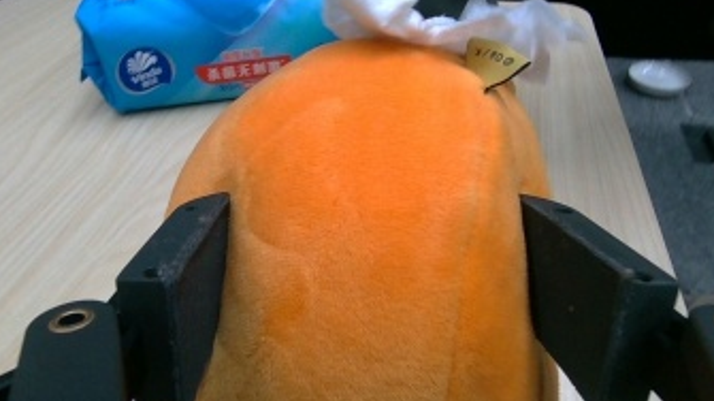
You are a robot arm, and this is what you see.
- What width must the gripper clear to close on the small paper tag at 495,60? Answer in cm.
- 1.0 centimeters.
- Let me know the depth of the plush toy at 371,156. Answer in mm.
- 83 millimeters.
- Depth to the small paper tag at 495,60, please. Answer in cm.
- 10.9 centimeters.
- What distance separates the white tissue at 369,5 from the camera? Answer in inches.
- 4.0 inches.
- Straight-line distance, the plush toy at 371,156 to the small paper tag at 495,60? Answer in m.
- 0.047 meters.
